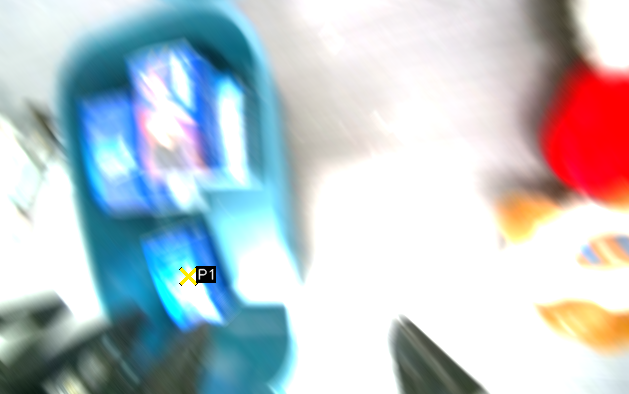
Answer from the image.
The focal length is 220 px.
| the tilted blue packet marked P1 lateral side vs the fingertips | left |
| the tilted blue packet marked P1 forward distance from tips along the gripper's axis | 77 mm |
